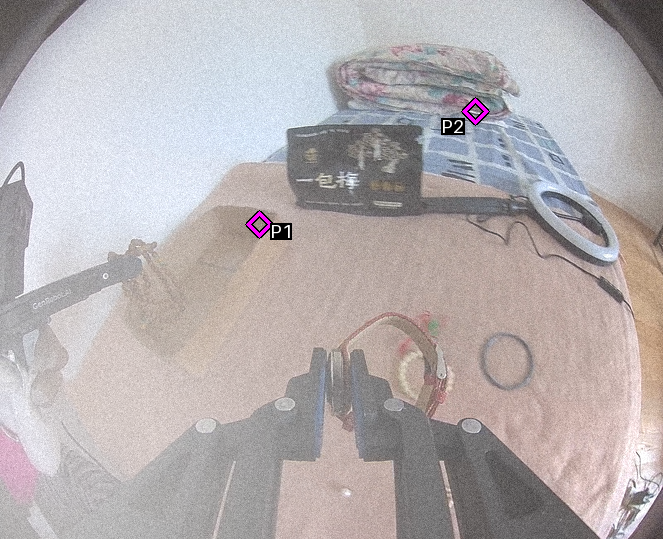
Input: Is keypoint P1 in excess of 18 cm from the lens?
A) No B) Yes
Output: B) Yes
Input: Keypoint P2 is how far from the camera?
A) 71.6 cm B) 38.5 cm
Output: A) 71.6 cm
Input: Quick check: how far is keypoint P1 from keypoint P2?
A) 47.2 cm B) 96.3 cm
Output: B) 96.3 cm
